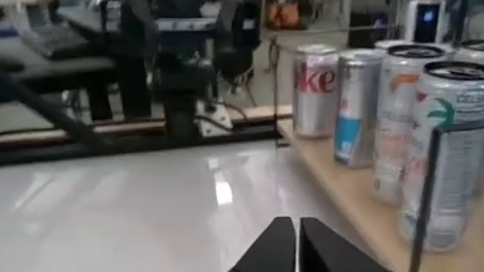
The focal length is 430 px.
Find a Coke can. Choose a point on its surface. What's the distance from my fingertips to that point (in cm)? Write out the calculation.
Where the fingertips would meet: at (300, 235), depth ≈ 10.9 cm
Coke can: at (314, 90), depth ≈ 57.5 cm
Ahead = object depth - fingertip depth = 57.5 - 10.9 = 46.6 cm
Right of the fingertips ≈ 6.4 cm
Down from the fingertips ≈ -11.4 cm
Total distance = sqrt(ahead^2 + right^2 + down^2) = sqrt(46.6^2 + 6.4^2 + (-11.4)^2) = 48.4 cm
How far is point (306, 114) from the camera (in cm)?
59.4
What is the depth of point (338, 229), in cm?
49.1
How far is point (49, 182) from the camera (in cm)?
61.4
